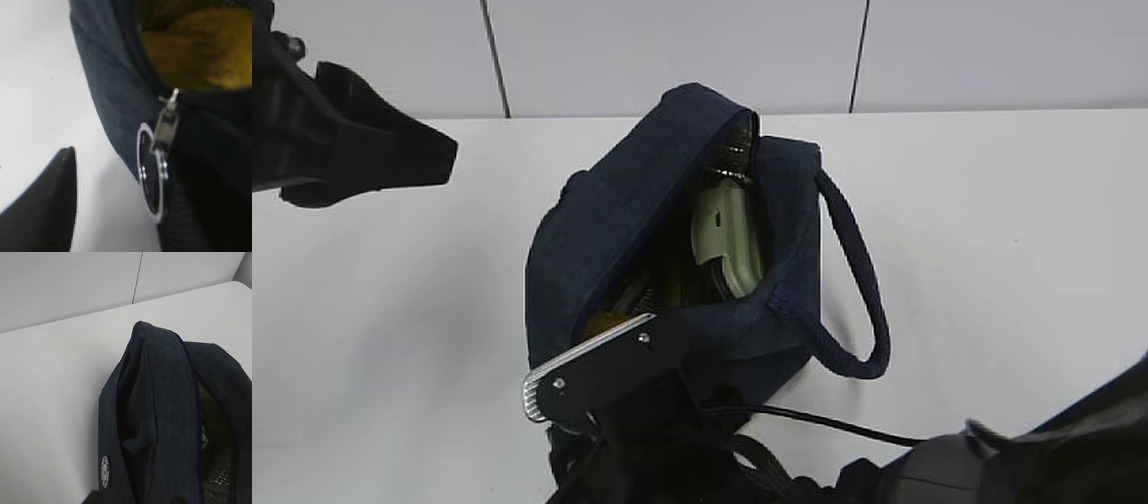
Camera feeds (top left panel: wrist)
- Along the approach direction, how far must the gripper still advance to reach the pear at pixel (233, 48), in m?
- The pear at pixel (233, 48): 0.031 metres.
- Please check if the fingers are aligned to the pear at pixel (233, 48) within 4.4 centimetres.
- no
